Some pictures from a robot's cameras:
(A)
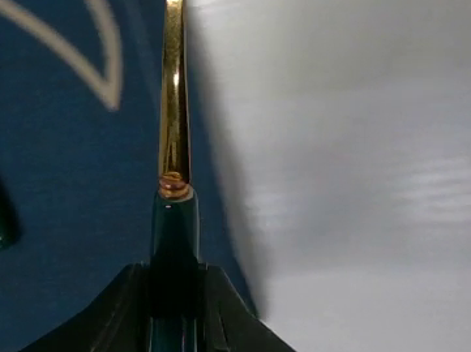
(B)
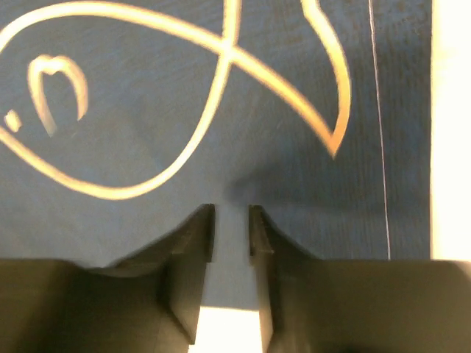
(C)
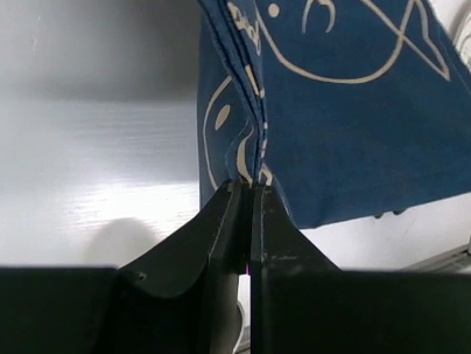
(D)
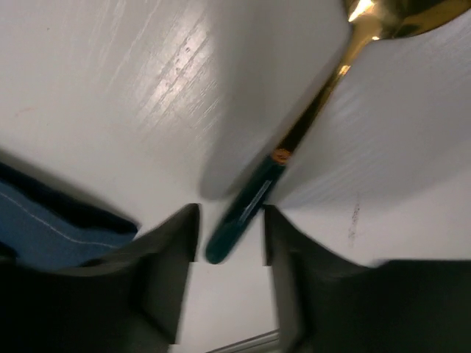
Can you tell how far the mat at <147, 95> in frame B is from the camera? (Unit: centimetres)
14.1 cm.
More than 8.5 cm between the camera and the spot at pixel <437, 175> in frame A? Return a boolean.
True
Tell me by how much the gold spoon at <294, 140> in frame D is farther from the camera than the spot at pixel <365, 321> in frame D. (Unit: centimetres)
8.7 cm.
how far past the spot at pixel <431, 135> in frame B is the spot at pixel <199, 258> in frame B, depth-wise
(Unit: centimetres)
2.7 cm.
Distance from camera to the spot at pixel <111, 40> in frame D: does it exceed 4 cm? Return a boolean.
True
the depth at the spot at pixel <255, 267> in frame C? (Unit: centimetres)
8.2 cm.
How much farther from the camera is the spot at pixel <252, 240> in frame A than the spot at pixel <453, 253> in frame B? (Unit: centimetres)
9.0 cm.
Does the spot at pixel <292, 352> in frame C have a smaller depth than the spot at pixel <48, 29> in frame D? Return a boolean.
True
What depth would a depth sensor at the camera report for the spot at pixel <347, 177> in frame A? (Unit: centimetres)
20.6 cm.
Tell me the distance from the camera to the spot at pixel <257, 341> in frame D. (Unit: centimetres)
28.0 cm.
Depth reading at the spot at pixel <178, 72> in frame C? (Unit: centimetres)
37.6 cm.
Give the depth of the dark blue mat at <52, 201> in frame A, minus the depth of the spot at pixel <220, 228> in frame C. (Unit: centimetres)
11.5 cm.
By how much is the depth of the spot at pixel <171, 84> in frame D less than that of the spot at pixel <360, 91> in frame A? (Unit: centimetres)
7.7 cm.
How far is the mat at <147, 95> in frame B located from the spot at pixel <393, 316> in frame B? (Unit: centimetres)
13.9 cm.
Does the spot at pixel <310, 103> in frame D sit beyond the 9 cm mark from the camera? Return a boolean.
True
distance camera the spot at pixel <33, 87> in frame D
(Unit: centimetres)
12.5 cm.
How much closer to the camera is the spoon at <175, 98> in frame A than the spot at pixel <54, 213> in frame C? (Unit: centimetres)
20.7 cm.
